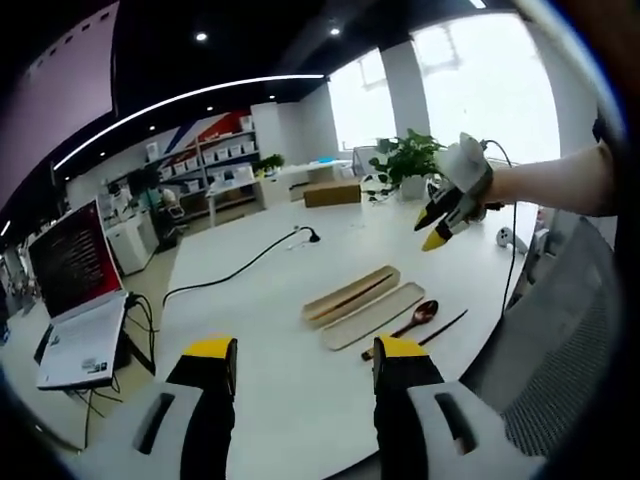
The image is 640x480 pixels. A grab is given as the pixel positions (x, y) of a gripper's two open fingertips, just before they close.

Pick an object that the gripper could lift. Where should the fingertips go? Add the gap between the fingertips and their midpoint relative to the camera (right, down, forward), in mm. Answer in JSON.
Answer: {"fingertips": [[414, 306], [434, 322]], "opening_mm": 61, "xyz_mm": [215, 138, 352]}

